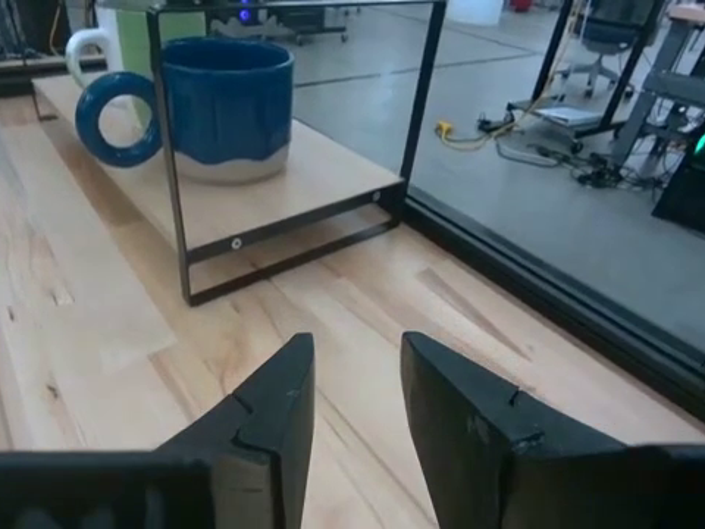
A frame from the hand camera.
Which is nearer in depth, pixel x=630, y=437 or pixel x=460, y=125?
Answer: pixel x=630, y=437
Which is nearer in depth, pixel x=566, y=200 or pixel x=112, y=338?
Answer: pixel x=112, y=338
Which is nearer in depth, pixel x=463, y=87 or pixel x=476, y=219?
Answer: pixel x=476, y=219
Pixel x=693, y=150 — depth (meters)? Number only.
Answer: 2.33
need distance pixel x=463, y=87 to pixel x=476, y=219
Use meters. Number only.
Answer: 1.86
